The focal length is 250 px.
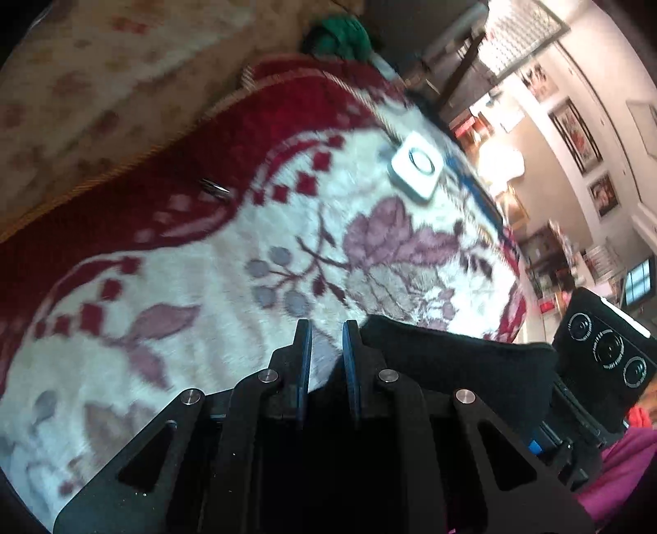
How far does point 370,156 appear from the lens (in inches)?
10.76

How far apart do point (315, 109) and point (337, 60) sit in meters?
0.190

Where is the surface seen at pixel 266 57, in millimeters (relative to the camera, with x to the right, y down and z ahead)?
(-84, -302, 260)

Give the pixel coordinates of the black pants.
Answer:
[460, 364]

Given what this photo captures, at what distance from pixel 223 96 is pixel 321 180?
0.175 m

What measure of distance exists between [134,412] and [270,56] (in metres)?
0.437

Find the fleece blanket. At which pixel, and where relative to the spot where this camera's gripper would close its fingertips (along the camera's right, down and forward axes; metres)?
(229, 255), offset (-0.090, -0.048, 0.097)

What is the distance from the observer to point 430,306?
0.280m

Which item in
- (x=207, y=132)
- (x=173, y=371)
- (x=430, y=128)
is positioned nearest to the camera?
(x=173, y=371)

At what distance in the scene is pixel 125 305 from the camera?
152 mm

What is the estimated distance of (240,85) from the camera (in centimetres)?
25.1

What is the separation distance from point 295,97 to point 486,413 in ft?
1.118

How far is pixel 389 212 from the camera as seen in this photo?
0.907 ft

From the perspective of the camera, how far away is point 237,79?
248 millimetres

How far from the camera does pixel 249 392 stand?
7.1 cm

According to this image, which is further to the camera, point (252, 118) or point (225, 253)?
point (252, 118)

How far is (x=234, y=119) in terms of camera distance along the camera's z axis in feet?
0.827

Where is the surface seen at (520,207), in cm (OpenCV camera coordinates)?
(325.0, -102.7, 320.2)

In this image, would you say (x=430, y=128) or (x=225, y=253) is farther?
(x=430, y=128)
